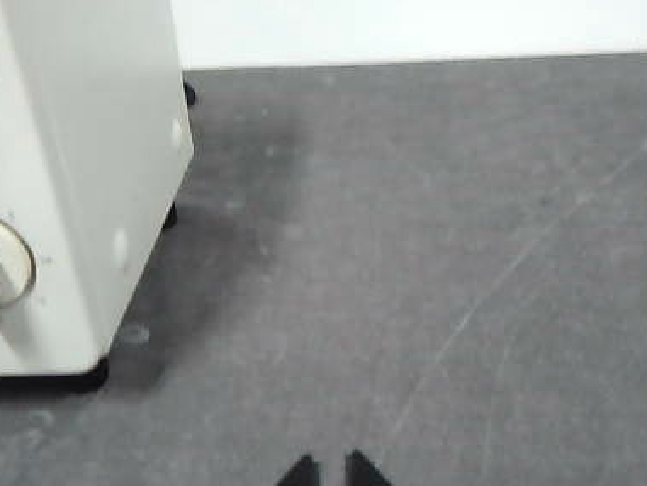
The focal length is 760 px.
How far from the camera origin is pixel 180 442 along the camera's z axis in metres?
0.29

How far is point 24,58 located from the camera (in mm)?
236

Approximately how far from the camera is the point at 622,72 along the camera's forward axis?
65.6 centimetres

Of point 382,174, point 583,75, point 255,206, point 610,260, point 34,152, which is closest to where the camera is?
point 34,152

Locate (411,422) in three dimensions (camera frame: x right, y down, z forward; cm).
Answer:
(3.5, 7.1, 29.9)

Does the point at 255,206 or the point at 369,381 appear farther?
the point at 255,206

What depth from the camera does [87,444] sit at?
0.30m

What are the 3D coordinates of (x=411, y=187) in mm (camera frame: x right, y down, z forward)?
(56, -35, 484)

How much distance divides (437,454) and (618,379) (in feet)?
0.29

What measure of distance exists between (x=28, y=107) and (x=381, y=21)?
0.50m

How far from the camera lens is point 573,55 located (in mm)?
702

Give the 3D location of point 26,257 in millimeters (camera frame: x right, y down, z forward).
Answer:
(-102, 5, 264)

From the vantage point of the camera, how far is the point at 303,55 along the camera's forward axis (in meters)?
0.71

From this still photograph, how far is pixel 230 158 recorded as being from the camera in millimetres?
534

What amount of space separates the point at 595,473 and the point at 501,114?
36.3 cm

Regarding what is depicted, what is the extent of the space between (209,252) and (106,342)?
0.438 ft

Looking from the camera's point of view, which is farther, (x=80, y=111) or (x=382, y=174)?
(x=382, y=174)

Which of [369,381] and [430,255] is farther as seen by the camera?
[430,255]

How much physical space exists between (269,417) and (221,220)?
178mm

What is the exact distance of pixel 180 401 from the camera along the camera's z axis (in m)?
0.32

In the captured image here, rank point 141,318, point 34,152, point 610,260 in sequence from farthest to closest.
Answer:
1. point 610,260
2. point 141,318
3. point 34,152

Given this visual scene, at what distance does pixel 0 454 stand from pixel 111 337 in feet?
0.20

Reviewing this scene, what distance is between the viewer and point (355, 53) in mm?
708
